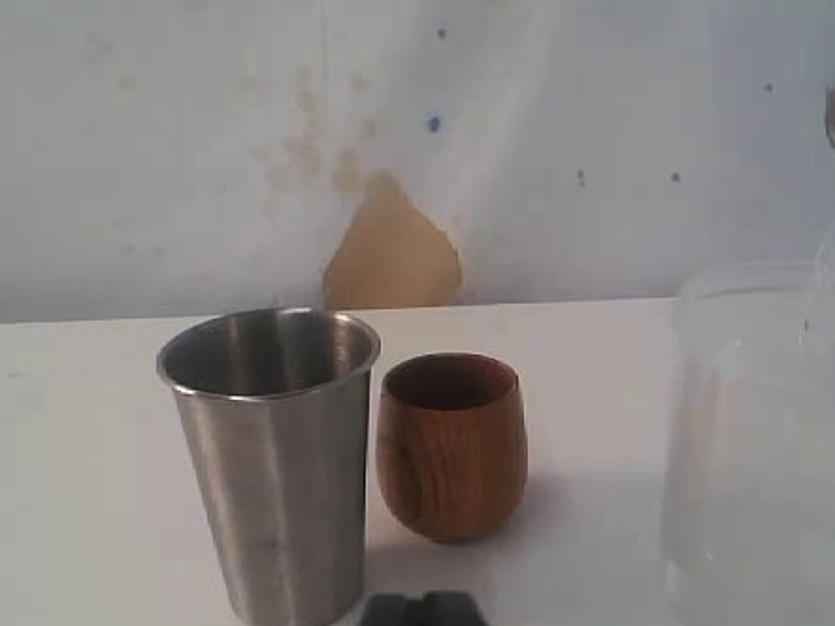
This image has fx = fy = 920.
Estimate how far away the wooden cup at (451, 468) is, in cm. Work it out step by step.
Physical size ≈ 9.4 cm
Endpoints: (451, 353), (451, 542)
Size in the image = 542 - 353 = 189 px
Distance from the camera = focal length · physical size / size in the image = 920 · 9.4 / 189 = 45.8 cm
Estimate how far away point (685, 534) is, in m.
0.39
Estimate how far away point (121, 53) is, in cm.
65.4
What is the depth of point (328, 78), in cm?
66.6
